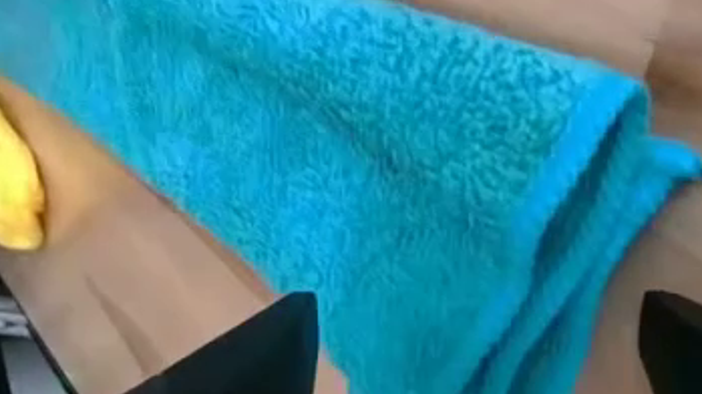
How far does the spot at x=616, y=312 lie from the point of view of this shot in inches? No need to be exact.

4 inches

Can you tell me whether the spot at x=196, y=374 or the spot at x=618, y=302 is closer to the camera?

the spot at x=196, y=374

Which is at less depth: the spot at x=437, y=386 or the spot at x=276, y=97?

the spot at x=437, y=386

